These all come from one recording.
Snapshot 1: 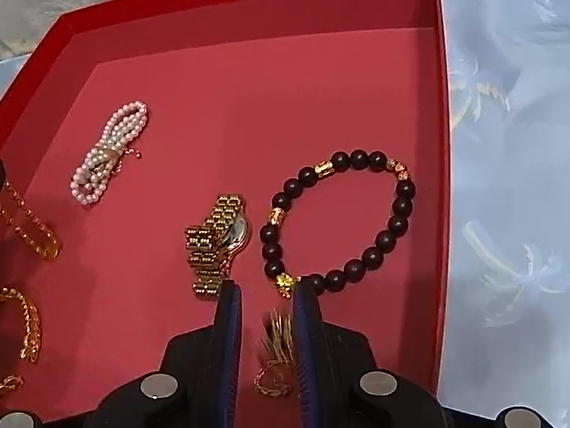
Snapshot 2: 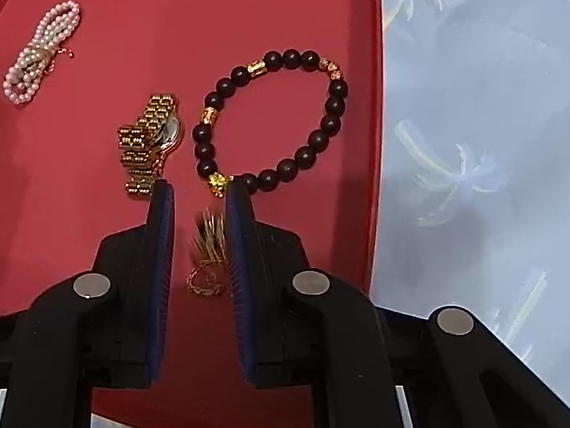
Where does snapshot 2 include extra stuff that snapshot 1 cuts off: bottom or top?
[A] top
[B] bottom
B

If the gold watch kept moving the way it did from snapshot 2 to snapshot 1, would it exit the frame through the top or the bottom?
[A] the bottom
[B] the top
A

